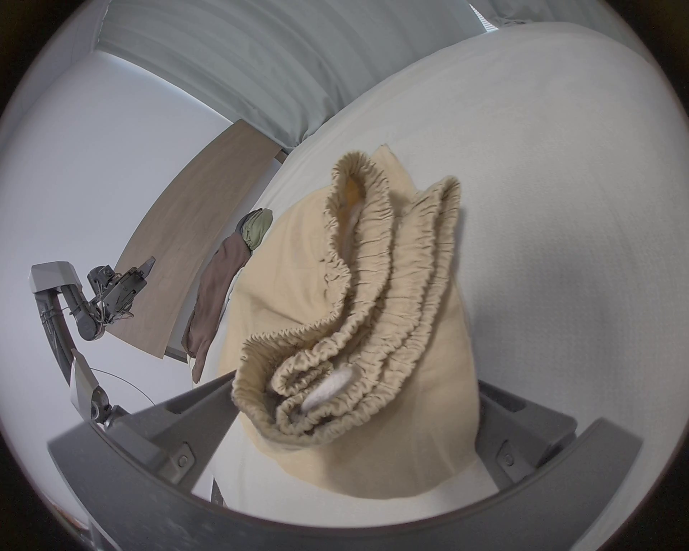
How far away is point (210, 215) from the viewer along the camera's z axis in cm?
83.4

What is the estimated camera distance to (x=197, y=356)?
37.9 centimetres

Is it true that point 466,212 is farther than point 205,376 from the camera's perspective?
No

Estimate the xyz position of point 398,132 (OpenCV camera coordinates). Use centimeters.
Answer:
(7.0, -18.7, 19.9)

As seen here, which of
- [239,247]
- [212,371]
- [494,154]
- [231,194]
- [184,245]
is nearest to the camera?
[494,154]

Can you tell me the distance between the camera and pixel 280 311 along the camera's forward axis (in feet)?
0.478

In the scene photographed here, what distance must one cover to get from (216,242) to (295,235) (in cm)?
95.2

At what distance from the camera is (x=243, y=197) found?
967 mm

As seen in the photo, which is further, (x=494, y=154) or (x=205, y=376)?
(x=205, y=376)

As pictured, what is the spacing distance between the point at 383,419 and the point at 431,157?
18.5 cm

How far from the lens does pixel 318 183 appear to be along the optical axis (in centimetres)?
30.8

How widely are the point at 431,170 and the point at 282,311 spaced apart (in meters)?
0.164

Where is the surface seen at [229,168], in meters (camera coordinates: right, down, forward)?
(-0.693, -0.653, 0.917)

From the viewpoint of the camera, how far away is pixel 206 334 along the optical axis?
37.3 cm

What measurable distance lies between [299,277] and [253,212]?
503mm

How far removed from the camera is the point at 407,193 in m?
0.130

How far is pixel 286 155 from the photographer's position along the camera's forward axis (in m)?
1.212

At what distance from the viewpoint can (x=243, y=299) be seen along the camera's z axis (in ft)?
0.562

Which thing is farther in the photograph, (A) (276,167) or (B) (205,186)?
(A) (276,167)

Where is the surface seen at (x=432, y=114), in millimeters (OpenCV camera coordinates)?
(105, -190, 163)

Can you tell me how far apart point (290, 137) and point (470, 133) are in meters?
1.385

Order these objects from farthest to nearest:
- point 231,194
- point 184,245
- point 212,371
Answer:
point 231,194 → point 184,245 → point 212,371

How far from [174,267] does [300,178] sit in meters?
0.768
